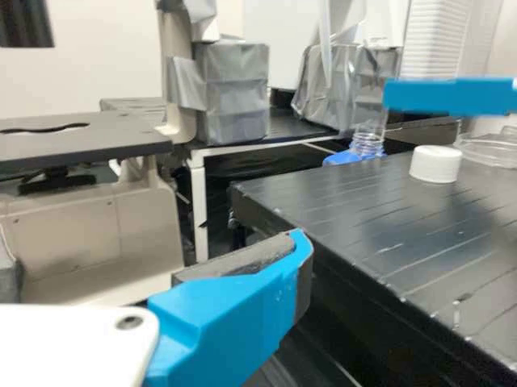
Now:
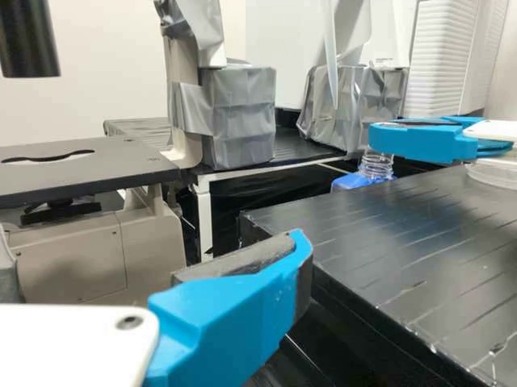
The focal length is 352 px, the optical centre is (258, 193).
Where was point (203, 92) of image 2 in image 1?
[196, 66]
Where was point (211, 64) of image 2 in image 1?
[204, 37]
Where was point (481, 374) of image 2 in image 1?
[443, 319]
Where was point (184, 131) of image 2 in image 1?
[178, 105]
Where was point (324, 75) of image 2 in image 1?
[318, 54]
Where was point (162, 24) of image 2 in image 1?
out of view
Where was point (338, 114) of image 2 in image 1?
[332, 94]
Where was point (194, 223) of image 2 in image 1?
[188, 197]
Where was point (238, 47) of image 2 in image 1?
[235, 27]
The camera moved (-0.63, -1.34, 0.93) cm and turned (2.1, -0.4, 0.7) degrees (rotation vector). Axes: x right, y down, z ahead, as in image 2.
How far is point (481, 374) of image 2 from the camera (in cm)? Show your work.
Match in image 1: (443, 319)
Lens distortion: small
Without the rotation = (443, 319) rotated by (-2.1, 0.4, -0.7) degrees = (450, 332)
Disparity in y = 332 − 374 = -42 px
Pixels from centre = 332 − 193 = 139 px
Depth = (focal length × move down − pixels from centre × move ahead) ÷ disparity = (352 × (-1.34) − 139 × 0.93) ÷ (-42) = (-471.68 − 129.27) ÷ (-42) = -600.95 ÷ (-42) = 14.3 cm
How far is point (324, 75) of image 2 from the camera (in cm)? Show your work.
Match in image 1: (318, 54)
Lens distortion: small
Without the rotation = (318, 54) rotated by (-2.1, 0.4, -0.7) degrees = (318, 68)
Disparity in y = 68 − 75 = -7 px, too small to triangulate
Depth by eye ≈ 51.8 cm
